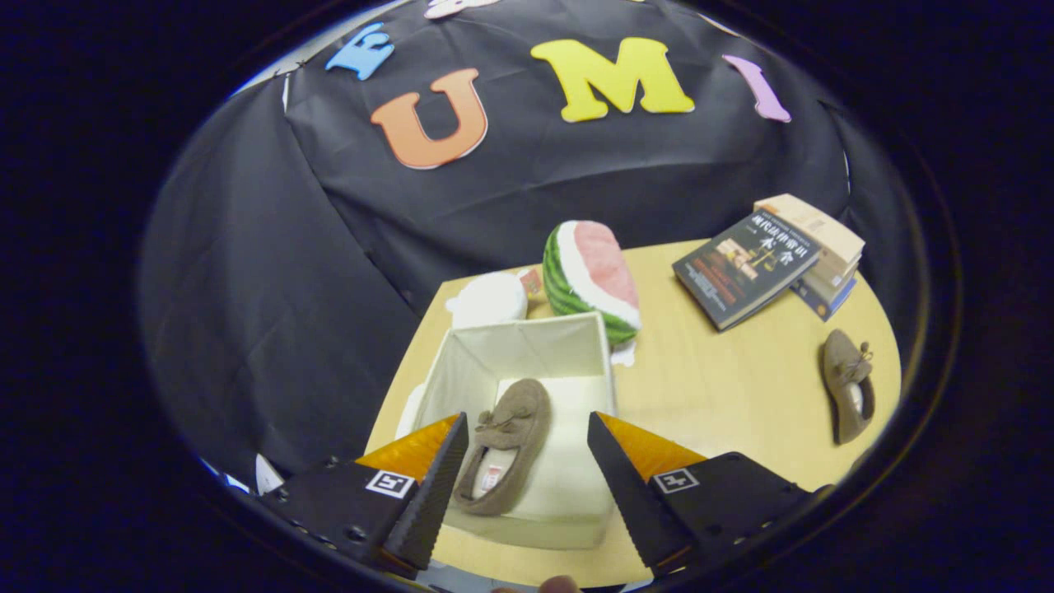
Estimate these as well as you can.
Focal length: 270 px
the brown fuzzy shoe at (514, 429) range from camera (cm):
30.1
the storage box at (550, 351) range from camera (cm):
33.2
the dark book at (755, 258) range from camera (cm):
34.8
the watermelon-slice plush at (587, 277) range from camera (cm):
38.8
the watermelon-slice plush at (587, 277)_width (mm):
138
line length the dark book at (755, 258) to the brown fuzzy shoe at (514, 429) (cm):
51.1
